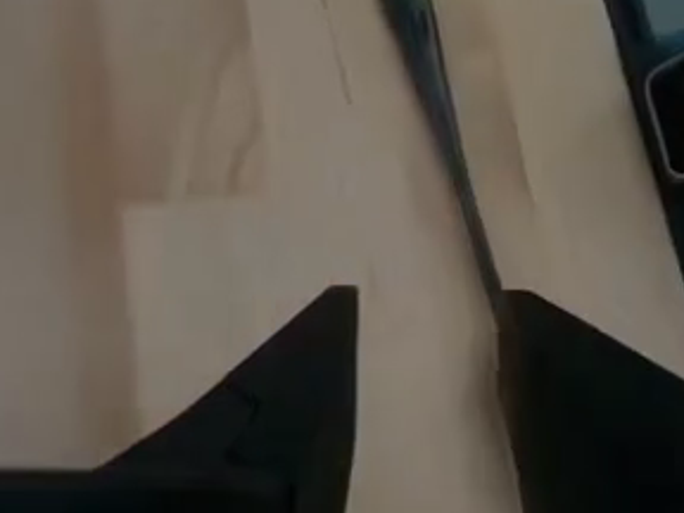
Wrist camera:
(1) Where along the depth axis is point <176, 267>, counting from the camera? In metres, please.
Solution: From the lens, point <176, 267> is about 0.225 m away.
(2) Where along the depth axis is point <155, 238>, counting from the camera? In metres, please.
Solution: From the lens, point <155, 238> is about 0.225 m away.
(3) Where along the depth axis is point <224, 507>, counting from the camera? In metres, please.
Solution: From the lens, point <224, 507> is about 0.042 m away.
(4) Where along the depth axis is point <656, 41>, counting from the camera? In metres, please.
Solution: From the lens, point <656, 41> is about 0.299 m away.
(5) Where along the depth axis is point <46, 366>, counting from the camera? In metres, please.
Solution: From the lens, point <46, 366> is about 0.208 m away.
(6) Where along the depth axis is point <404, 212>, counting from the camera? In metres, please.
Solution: From the lens, point <404, 212> is about 0.253 m away.
